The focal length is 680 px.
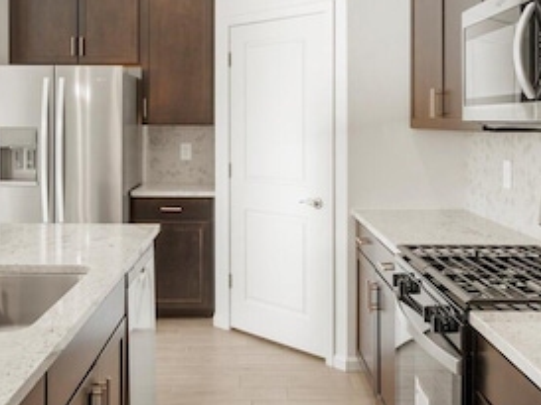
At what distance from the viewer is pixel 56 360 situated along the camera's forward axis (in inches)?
60.1

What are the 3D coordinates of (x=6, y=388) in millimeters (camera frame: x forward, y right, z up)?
(1204, -461, -319)

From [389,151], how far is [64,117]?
208cm

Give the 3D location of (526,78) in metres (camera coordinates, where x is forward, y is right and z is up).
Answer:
(1.87, 0.70, 0.35)

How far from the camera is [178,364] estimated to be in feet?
12.8

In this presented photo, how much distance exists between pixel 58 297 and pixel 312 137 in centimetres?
205

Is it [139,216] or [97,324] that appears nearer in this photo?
[97,324]

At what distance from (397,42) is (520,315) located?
2283 mm

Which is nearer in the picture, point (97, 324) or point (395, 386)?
point (97, 324)

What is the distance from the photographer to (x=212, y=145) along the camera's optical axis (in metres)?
5.21

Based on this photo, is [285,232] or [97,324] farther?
[285,232]

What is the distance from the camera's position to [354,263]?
3800 mm

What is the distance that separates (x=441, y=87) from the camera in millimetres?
3048

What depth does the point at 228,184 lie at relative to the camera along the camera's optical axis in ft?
14.5

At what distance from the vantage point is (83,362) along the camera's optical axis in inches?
71.1

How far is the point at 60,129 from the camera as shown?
4.29 meters

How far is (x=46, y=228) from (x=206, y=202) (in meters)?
1.85

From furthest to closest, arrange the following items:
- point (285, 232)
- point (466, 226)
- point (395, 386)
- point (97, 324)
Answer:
point (285, 232), point (466, 226), point (395, 386), point (97, 324)

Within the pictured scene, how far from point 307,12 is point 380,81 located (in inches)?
23.3

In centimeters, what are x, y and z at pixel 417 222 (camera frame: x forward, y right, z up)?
(325, 68, -8)

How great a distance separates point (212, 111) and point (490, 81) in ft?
9.37

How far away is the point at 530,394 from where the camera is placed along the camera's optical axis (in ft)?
4.75

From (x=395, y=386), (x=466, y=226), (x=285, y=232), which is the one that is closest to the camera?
(x=395, y=386)
